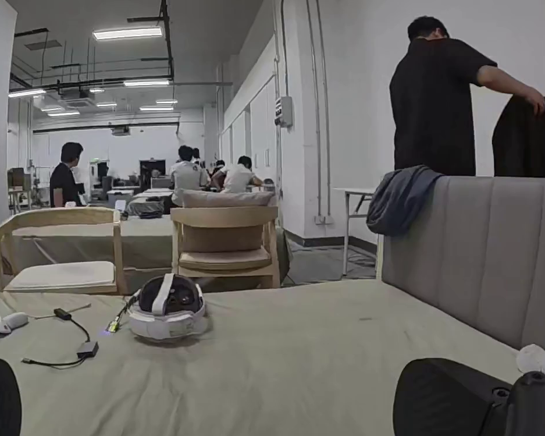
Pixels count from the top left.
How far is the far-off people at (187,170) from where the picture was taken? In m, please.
4.59 metres

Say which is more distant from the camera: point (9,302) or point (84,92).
Point (84,92)

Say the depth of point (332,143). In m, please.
3.87 metres

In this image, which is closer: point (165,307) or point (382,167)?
Point (165,307)

